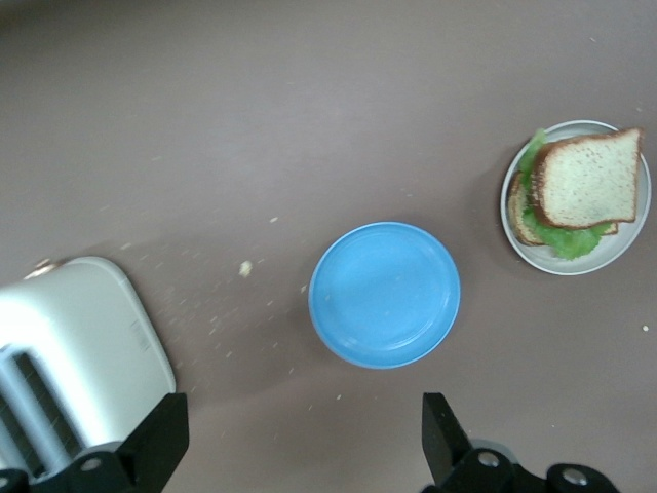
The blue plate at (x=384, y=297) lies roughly 383 millimeters from the fingertips.
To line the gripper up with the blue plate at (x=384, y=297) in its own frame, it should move 81 millimeters right and 33 millimeters down.
